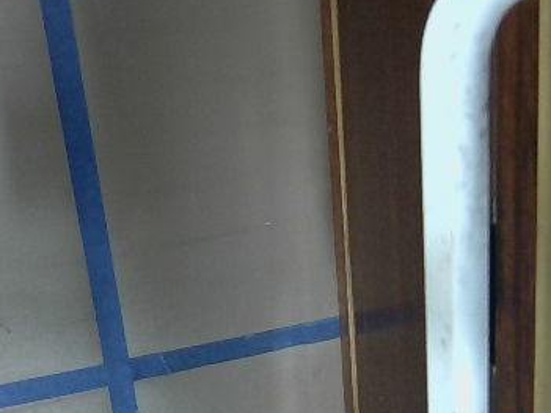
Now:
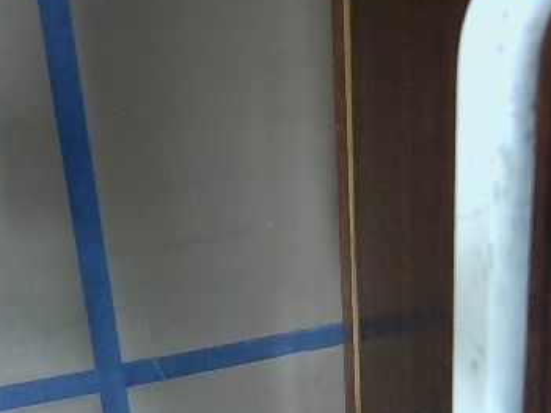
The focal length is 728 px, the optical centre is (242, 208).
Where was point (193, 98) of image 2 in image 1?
[191, 105]
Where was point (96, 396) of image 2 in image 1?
[105, 390]
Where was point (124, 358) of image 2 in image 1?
[131, 353]
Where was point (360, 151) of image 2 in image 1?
[350, 152]
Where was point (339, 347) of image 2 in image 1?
[337, 340]
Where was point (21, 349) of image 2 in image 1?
[33, 346]
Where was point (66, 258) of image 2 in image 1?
[74, 259]
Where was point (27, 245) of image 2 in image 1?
[37, 247]
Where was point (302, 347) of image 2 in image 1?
[300, 341]
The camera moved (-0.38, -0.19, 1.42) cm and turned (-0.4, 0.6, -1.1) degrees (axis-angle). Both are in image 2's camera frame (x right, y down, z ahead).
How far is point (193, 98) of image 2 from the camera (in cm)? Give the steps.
In image 1: (191, 105)
Lens distortion: small
Corrected for the turn = (191, 105) rotated by (0.4, -0.6, 1.1) degrees = (185, 99)
Disparity in x = 185 − 193 = -8 px, too small to triangulate
Depth by eye ≈ 25.8 cm
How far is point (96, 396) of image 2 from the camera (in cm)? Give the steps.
In image 1: (105, 390)
Lens distortion: small
Corrected for the turn = (105, 390) rotated by (0.4, -0.6, 1.1) degrees = (94, 382)
Disparity in y = 382 − 396 = -14 px
Pixels from centre = 382 − 208 = 174 px
Depth = (focal length × move down − pixels from centre × move ahead) / disparity = (728 × (-0.19) − 174 × 1.42) / (-14) = (-138.32 − 247.08) / (-14) = -385.4 / (-14) = 27.5 cm
